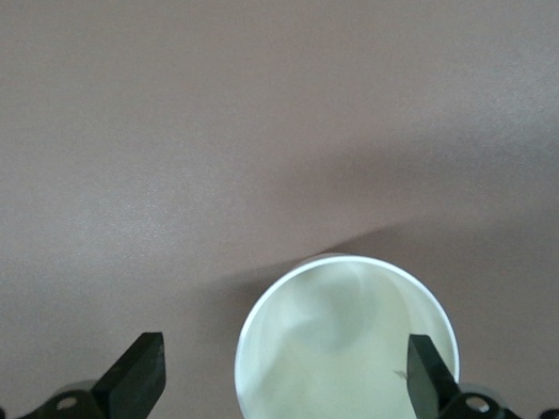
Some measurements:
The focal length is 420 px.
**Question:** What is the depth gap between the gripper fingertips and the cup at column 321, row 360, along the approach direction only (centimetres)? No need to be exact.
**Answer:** 4 cm

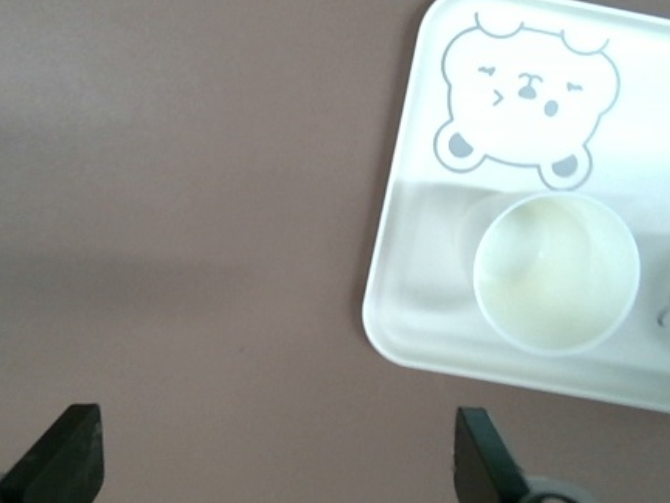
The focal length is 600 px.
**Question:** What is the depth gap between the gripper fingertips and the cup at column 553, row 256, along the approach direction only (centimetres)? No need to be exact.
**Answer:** 19 cm

